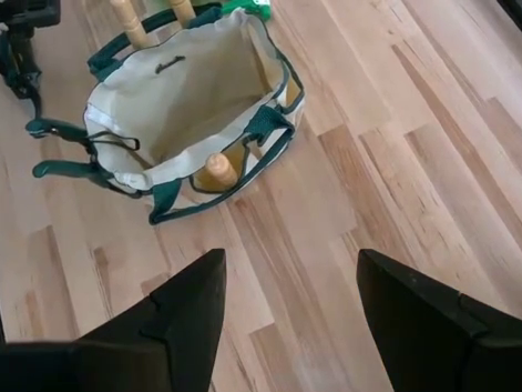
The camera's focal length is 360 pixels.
Measured sideways from the fingers, the position of the gardening bag located at (x=180, y=105) is 4 inches to the left.
Along the tool axis, the gardening bag located at (x=180, y=105) sits beyond the tool tip by 13 inches.
